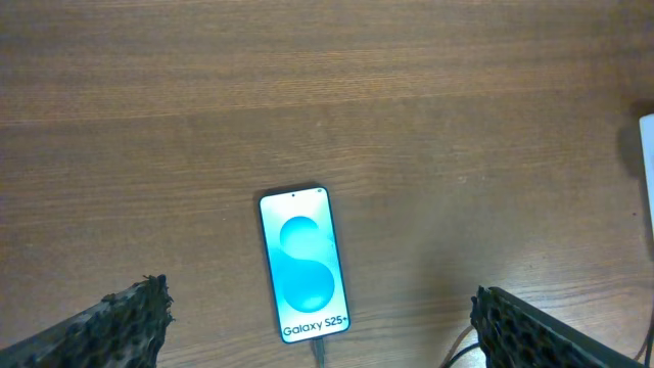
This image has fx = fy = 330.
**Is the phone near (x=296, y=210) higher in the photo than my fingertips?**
yes

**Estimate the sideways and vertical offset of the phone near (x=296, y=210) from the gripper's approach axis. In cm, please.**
left by 3.2 and down by 10.7

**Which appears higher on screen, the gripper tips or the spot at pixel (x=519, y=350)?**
the gripper tips

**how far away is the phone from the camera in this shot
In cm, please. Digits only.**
35.2

